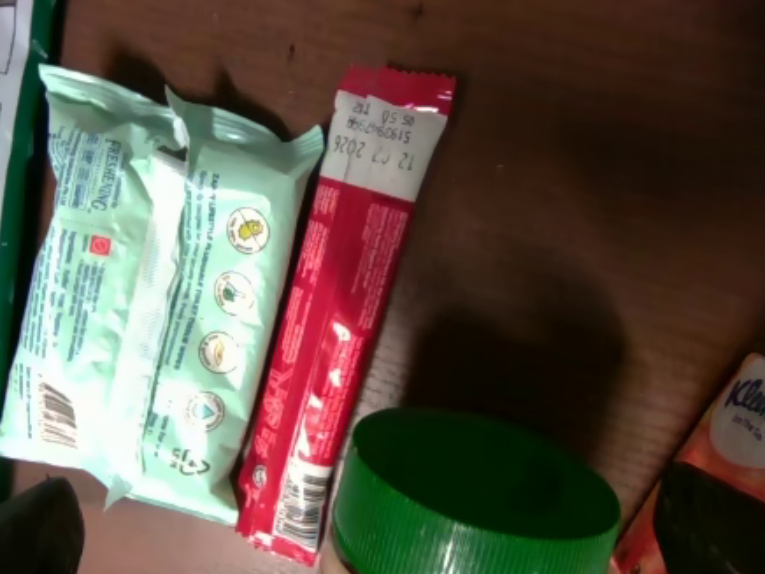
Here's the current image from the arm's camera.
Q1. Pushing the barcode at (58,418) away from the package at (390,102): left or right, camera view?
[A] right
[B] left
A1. [B]

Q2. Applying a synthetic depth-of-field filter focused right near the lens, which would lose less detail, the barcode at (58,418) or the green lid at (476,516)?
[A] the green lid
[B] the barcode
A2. [A]

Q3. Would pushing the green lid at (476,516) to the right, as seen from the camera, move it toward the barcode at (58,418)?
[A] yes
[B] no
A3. [B]

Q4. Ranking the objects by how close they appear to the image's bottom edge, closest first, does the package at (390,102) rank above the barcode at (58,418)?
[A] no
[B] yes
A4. [A]

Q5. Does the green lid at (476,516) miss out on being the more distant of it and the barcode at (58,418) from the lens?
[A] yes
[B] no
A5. [A]

